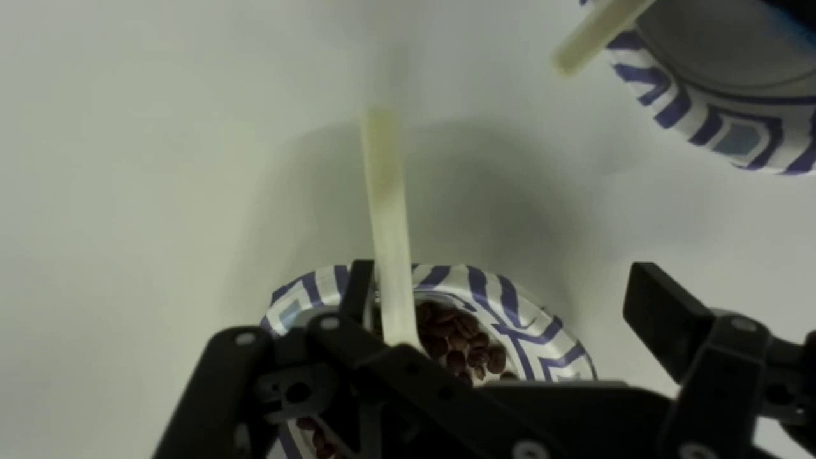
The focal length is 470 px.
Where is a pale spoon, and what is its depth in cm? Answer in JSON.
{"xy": [389, 236], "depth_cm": 15.5}
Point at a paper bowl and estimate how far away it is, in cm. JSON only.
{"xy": [459, 278], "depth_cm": 16.2}
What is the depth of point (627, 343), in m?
0.198
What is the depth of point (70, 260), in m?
0.197
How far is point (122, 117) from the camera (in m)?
0.178
